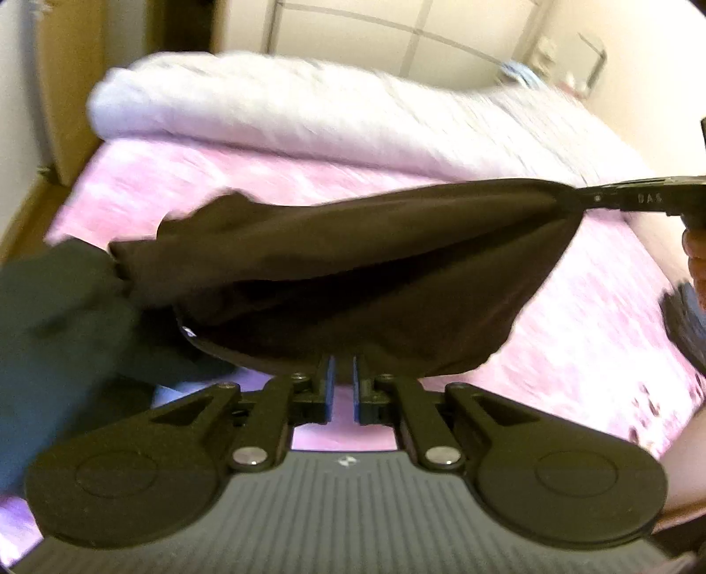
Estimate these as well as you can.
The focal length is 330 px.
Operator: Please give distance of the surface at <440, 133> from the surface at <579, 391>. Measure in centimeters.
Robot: 64.0 cm
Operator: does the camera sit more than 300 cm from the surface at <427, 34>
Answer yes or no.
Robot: no
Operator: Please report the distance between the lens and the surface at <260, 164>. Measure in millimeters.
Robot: 588 mm
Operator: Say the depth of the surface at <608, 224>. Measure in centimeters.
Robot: 96.8 cm
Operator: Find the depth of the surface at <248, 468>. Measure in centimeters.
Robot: 5.9 cm
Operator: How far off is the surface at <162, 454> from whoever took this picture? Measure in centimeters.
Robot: 5.7 cm
